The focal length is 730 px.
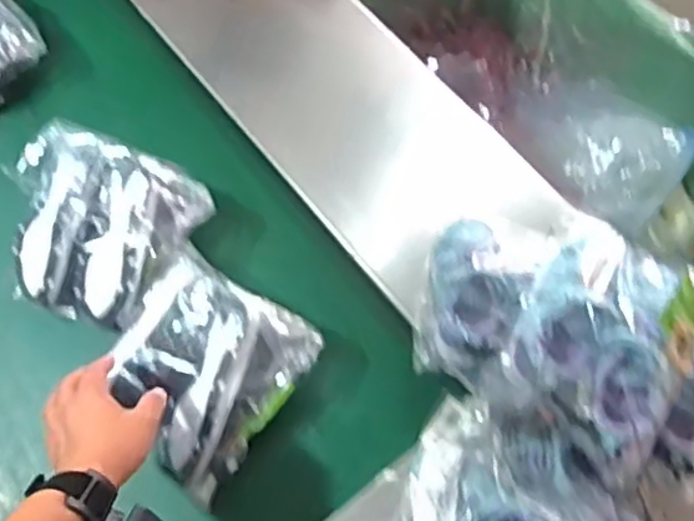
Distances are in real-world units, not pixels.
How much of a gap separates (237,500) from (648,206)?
794mm

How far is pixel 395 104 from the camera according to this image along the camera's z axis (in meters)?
1.084

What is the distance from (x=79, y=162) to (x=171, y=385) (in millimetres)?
278

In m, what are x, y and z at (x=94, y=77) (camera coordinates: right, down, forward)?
(-0.352, -0.255, 1.041)

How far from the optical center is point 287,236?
0.927 meters

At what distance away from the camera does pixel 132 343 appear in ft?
2.586

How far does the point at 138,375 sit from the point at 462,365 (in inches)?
13.28

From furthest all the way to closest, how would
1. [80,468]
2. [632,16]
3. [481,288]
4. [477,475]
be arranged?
[632,16] > [481,288] > [477,475] > [80,468]

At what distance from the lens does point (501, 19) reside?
4.326ft

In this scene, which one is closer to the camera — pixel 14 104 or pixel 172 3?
pixel 14 104

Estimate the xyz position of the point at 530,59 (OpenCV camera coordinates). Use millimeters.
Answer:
(343, -377, 1350)

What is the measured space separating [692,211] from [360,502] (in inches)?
36.25

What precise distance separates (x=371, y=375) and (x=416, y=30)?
711 millimetres

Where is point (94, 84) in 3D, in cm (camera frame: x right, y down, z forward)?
(-35.0, -24.5, 103.7)

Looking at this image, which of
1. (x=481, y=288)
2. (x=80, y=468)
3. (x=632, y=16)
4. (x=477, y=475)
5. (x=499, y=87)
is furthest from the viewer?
(x=499, y=87)

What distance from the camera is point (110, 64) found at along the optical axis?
1059mm

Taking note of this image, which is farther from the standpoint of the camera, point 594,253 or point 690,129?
point 690,129

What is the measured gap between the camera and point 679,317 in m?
0.663

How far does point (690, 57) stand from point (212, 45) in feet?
2.454

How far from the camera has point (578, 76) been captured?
1.305m

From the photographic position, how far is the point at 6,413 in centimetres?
82.3

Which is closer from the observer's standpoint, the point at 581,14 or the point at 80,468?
the point at 80,468

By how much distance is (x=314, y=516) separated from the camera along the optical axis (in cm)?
78.2
